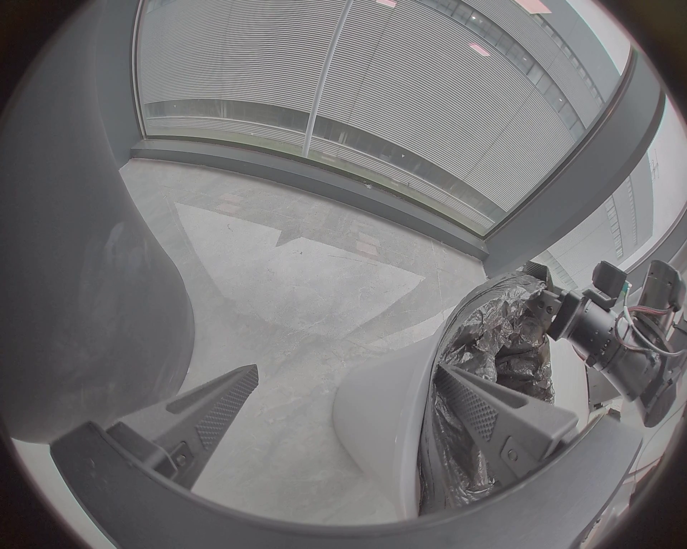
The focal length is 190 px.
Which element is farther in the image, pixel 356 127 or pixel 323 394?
pixel 356 127

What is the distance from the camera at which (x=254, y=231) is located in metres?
0.377

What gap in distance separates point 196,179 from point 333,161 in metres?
0.400

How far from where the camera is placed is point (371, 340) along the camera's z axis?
0.341 m

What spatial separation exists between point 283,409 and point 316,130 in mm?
626

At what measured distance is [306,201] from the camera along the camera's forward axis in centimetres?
46.9

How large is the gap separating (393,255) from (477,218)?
0.396 meters

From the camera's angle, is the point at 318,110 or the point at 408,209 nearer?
the point at 318,110

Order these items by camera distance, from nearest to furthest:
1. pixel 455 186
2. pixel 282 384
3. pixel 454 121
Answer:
pixel 282 384 → pixel 454 121 → pixel 455 186

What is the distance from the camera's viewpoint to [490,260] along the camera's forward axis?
57.5cm

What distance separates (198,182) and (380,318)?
58.5 centimetres

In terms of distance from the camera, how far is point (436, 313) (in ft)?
1.393

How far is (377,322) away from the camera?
364 millimetres

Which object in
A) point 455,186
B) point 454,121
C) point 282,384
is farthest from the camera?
point 455,186

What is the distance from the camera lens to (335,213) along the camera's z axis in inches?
18.86

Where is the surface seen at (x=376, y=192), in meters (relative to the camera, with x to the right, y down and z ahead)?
(0.097, -0.247, 0.514)

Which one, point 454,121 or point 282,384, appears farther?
point 454,121

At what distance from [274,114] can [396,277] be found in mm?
543

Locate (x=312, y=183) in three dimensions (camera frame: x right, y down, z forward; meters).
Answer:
(-0.083, -0.252, 0.469)

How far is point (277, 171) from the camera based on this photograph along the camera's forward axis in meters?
0.446

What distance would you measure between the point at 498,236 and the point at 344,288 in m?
0.616

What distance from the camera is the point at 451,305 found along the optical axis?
0.454 metres

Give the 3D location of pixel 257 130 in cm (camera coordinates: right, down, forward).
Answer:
(-24.9, -42.0, 41.7)
